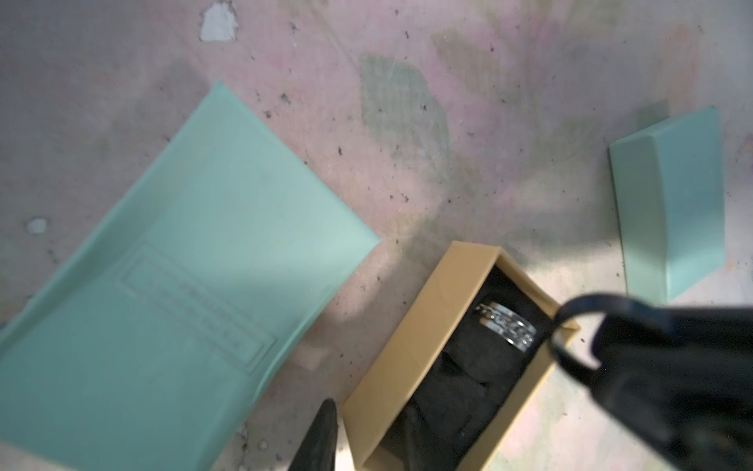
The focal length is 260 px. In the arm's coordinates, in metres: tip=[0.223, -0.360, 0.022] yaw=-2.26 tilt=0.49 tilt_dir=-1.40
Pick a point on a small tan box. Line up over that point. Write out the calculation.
Small tan box: pixel (380, 396)
Going straight down, the gripper lands at: (368, 402)
Offset right in the picture ≈ 0.001 m
Offset up in the picture ≈ 0.006 m
Picture right, in the arm's axes = (cos(yaw), sin(yaw)) = (cos(-2.26), sin(-2.26)) = (-0.636, -0.772)
Picture up, in the arm's axes = (-sin(yaw), cos(yaw)) = (0.772, -0.636)
Move = offset right × picture right + offset up × picture up = 0.001 × (-0.636, -0.772) + 0.006 × (0.772, -0.636) = (0.004, -0.005) m
New position = tip + move = (0.223, -0.360) + (0.004, -0.005) = (0.227, -0.365) m
Distance to move = √(0.004² + (-0.005)²) = 0.006 m
Lined up before moving (within 0.02 m)? 0.006 < 0.02, so yes
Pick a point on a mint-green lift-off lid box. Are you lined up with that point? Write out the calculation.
Mint-green lift-off lid box: pixel (145, 350)
Going straight down, the gripper lands at: (368, 402)
Offset right in the picture ≈ -0.056 m
Offset up in the picture ≈ 0.035 m
Picture right, in the arm's axes = (cos(yaw), sin(yaw)) = (cos(-2.26), sin(-2.26)) = (-0.636, -0.772)
Picture up, in the arm's axes = (-sin(yaw), cos(yaw)) = (0.772, -0.636)
Move = offset right × picture right + offset up × picture up = -0.056 × (-0.636, -0.772) + 0.035 × (0.772, -0.636) = (0.063, 0.021) m
New position = tip + move = (0.223, -0.360) + (0.063, 0.021) = (0.286, -0.339) m
Distance to move = √(0.063² + 0.021²) = 0.066 m
Lined up (within 0.02 m)? 0.066 ≥ 0.02, so no
